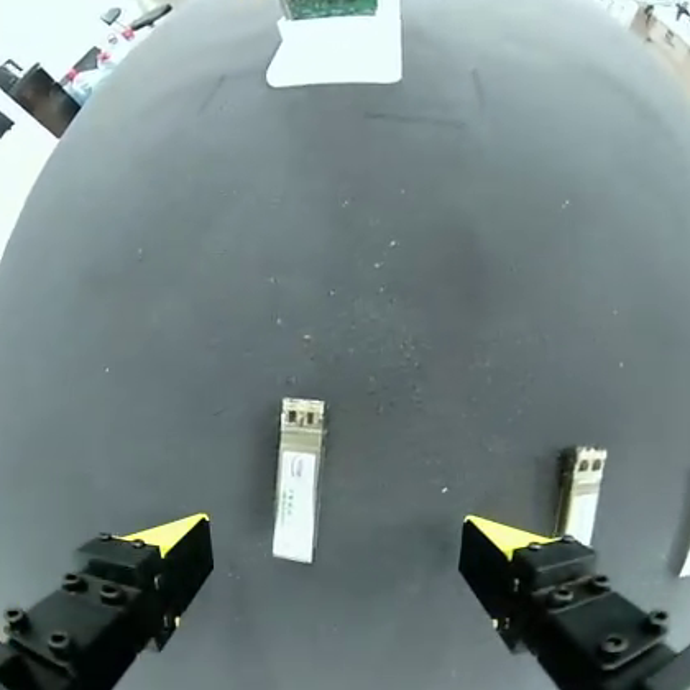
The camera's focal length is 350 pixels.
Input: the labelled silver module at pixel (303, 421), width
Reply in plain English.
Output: My estimate is 1.4 centimetres.
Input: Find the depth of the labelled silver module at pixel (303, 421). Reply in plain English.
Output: Depth: 11.2 centimetres.
